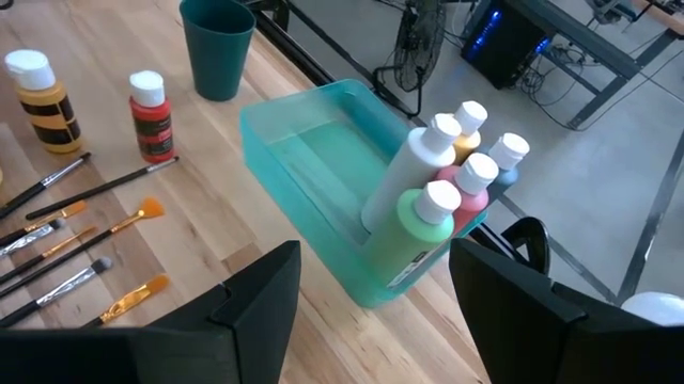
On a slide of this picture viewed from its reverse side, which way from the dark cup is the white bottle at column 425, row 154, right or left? Left
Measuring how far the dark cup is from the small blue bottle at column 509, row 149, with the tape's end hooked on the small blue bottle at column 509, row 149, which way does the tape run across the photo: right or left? Left
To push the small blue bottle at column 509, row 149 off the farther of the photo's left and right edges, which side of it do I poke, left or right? Right
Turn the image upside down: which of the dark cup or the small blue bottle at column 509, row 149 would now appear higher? The small blue bottle
